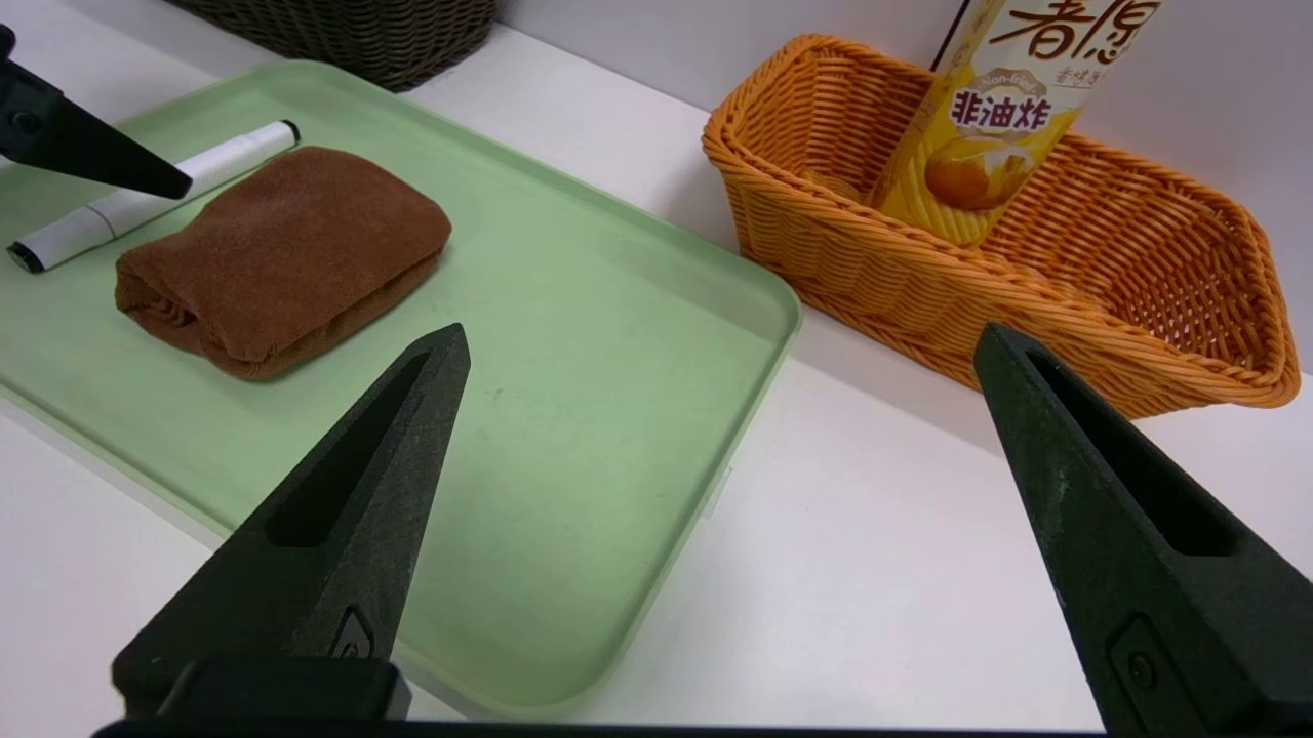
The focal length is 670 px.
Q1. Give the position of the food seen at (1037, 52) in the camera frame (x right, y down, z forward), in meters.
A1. 0.160, -0.137, 0.281

